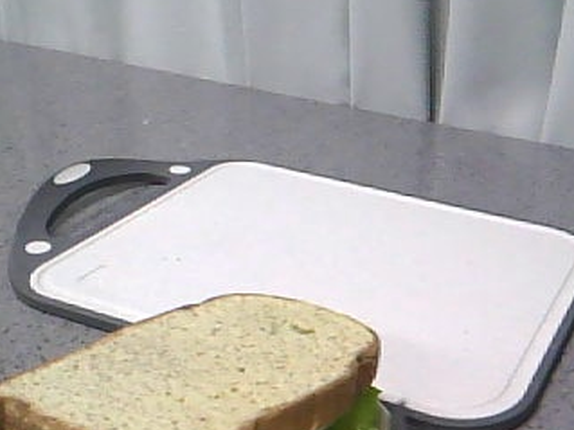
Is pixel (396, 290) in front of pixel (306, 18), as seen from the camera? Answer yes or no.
yes
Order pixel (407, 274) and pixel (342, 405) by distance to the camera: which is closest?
pixel (342, 405)
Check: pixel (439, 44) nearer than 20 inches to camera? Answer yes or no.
no
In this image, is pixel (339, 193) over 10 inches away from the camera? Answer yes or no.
yes
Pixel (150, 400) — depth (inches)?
13.3 inches
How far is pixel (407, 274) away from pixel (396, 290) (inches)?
0.9 inches
